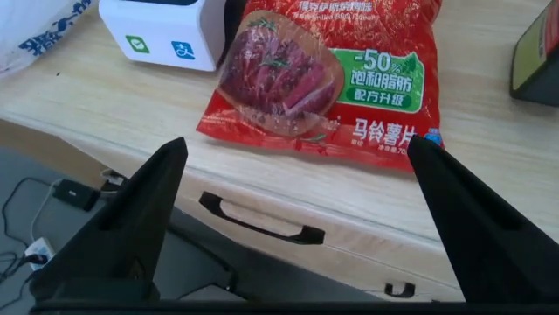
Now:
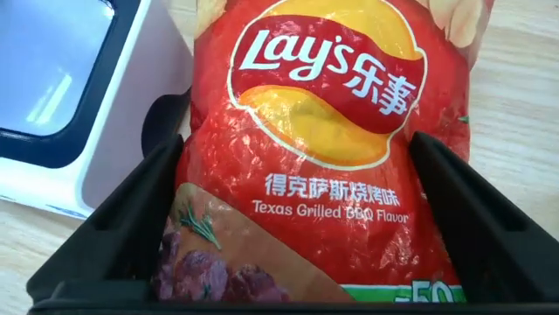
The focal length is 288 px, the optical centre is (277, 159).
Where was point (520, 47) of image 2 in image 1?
out of view
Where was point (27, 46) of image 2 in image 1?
out of view
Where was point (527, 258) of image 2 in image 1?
on the gripper
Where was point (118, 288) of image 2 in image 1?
on the gripper
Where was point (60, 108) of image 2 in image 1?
out of view
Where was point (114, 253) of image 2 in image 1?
on the gripper
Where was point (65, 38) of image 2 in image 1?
out of view
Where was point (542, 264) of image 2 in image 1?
on the gripper
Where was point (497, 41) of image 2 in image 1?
out of view
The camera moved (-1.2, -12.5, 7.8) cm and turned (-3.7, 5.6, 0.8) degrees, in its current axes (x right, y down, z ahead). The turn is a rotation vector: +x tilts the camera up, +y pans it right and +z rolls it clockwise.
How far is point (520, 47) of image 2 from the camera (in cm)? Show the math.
In image 1: out of view, so can't triangulate
Depth by eye ≈ 18.1 cm
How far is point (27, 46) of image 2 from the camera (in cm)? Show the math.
In image 1: out of view, so can't triangulate
Depth by eye ≈ 12.7 cm
